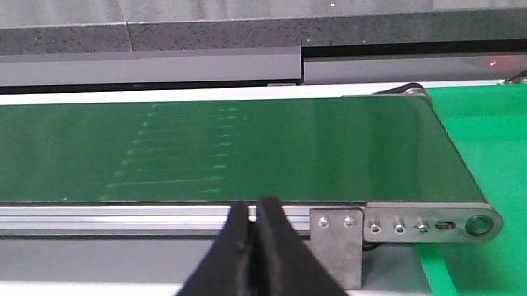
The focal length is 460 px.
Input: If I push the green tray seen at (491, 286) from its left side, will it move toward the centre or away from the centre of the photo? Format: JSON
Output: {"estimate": "away from the centre"}
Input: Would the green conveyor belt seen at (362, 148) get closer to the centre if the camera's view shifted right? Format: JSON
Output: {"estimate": "yes"}
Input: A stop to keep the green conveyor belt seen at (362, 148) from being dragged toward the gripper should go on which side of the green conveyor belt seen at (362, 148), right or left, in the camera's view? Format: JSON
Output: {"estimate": "left"}
